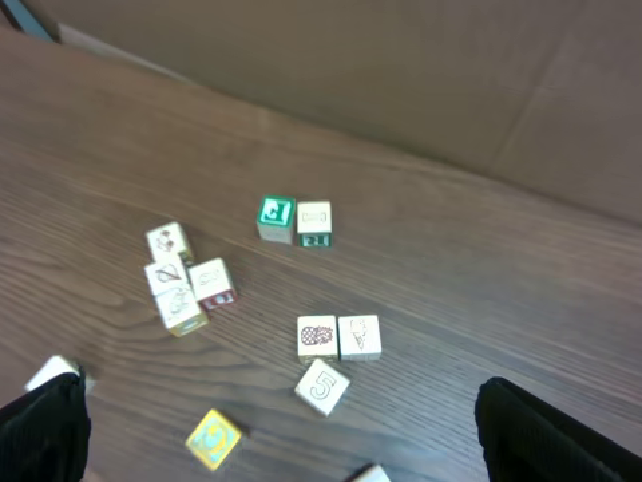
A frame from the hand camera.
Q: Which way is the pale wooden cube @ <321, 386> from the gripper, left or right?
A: right
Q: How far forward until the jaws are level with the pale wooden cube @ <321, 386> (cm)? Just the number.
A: 17.1
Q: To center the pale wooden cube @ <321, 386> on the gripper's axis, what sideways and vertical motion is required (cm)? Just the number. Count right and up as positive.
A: 2.0, -15.7
